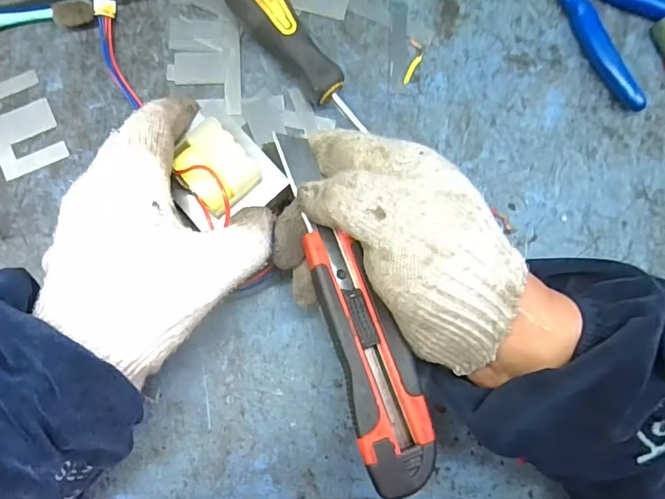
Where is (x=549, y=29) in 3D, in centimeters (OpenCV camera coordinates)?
(14.2, -14.7, 37.0)

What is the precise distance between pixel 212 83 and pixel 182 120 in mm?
77

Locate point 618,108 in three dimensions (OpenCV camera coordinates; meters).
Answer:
(0.183, -0.090, 0.363)

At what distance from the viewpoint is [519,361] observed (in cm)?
24.1

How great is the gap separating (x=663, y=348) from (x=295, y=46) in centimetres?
24.9

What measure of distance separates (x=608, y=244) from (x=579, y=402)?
0.522 feet

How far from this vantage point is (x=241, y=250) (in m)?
0.239

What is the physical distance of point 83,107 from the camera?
0.311 metres

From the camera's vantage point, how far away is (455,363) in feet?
0.857

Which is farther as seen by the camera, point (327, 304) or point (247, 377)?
point (247, 377)

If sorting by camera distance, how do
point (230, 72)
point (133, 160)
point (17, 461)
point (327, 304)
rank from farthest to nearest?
point (230, 72) > point (327, 304) > point (133, 160) > point (17, 461)

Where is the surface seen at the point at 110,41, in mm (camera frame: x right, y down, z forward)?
(-151, -139, 318)

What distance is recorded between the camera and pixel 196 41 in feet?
1.087

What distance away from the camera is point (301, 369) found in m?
0.301

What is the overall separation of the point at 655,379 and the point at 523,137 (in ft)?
0.594

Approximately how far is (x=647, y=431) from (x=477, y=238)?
110 mm

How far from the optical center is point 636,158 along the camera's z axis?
0.360 metres

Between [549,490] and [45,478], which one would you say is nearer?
[45,478]

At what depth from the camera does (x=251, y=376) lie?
11.62 inches

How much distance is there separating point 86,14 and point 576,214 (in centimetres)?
34.5

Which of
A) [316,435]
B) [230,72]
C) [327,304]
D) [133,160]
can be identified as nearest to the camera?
[133,160]

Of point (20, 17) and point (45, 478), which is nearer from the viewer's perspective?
point (45, 478)

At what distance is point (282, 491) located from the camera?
0.932 ft
